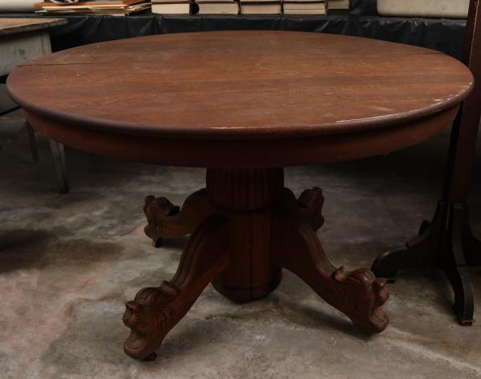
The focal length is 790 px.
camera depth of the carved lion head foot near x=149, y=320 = 222.8 centimetres.
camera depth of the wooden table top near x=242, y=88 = 198.6 centimetres.
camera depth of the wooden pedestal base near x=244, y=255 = 243.5 centimetres.
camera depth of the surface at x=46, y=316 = 249.6 centimetres.
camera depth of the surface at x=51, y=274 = 274.2 centimetres.
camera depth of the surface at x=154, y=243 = 291.8 centimetres.
